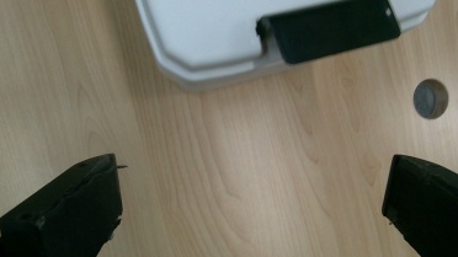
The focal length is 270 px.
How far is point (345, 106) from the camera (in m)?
0.31
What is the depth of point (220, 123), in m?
0.28
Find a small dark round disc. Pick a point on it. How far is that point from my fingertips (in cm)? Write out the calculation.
Where the fingertips would meet: pixel (250, 163), depth ≈ 11.2 cm
Small dark round disc: pixel (430, 97), depth ≈ 32.6 cm
Ahead = object depth − fingertip depth = 32.6 − 11.2 = 21.4 cm
Right of the fingertips ≈ 23.8 cm
Down from the fingertips ≈ -6.8 cm
Straight-line distance = √(ahead² + right² + down²) = √(21.4² + 23.8² + (-6.8)²) = 32.7 cm
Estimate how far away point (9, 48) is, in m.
0.25
